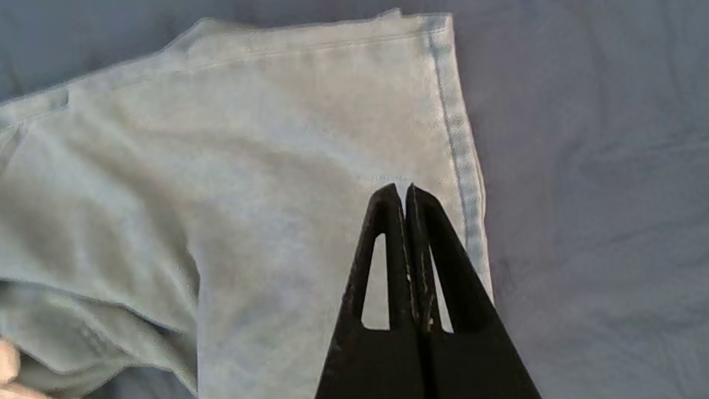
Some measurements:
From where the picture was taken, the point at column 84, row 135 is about 31.5 cm away.
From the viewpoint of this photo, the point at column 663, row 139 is 31.4 cm away.
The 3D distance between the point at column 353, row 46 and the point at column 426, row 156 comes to 9.5 cm.
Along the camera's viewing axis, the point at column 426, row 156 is 31.2 cm out.
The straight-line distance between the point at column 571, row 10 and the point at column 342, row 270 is 25.7 cm.
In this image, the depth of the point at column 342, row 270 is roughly 30.5 cm.
